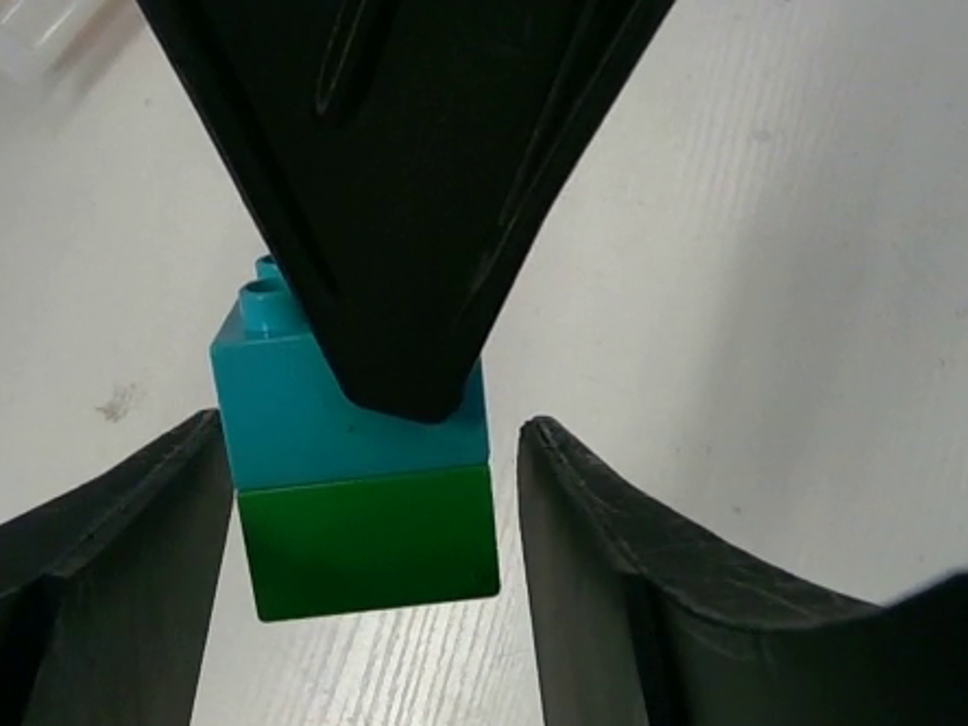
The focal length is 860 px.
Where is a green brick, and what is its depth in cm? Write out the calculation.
Pixel: (389, 541)
Endpoints: (246, 557), (493, 530)
Apparent size = √((493 − 246)² + (557 − 530)²) = 248 px
True size ≈ 3.1 cm
Depth = focal length × true size ÷ apparent size = 860 × 3.1 ÷ 248 = 10.8 cm
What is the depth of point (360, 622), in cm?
30.2
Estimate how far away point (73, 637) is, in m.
0.080
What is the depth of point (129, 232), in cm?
37.5
